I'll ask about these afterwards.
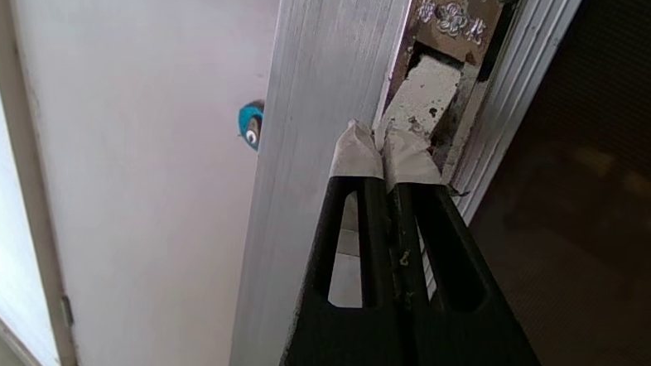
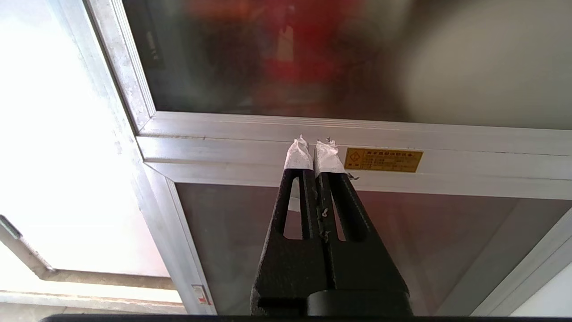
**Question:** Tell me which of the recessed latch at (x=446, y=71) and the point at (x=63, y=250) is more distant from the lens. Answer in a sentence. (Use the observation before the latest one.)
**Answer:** Comparing the point at (x=63, y=250) and the recessed latch at (x=446, y=71), the more distant object is the point at (x=63, y=250).

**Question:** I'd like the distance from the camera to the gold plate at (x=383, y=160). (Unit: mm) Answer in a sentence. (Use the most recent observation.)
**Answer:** Measured from the camera, the gold plate at (x=383, y=160) is 391 mm away.

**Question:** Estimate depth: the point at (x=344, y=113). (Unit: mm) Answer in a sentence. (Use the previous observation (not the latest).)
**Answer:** The range from the camera to the point at (x=344, y=113) is 177 mm.

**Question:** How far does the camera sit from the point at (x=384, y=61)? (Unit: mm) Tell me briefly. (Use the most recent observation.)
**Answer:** The point at (x=384, y=61) is at a depth of 306 mm.

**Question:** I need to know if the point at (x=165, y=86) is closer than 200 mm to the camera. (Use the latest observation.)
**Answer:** No

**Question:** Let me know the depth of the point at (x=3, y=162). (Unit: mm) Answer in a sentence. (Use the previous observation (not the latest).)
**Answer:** The camera sees the point at (x=3, y=162) at a depth of 937 mm.

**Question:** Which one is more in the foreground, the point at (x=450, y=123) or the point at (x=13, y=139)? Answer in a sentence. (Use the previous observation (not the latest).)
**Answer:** Between the point at (x=450, y=123) and the point at (x=13, y=139), the lens is nearest to the point at (x=450, y=123).

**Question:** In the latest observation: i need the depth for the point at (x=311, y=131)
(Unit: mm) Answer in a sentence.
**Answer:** The distance between the lens and the point at (x=311, y=131) is 367 mm.

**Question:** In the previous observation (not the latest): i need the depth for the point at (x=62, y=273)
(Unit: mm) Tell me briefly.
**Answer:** The point at (x=62, y=273) sits 1090 mm from the camera.

